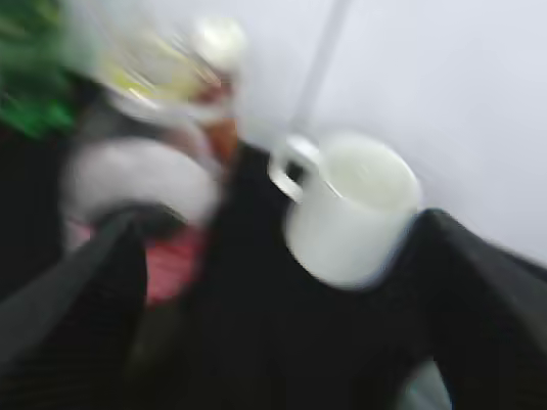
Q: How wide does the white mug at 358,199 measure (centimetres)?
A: 13.0 centimetres
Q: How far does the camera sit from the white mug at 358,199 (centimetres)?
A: 37.4 centimetres
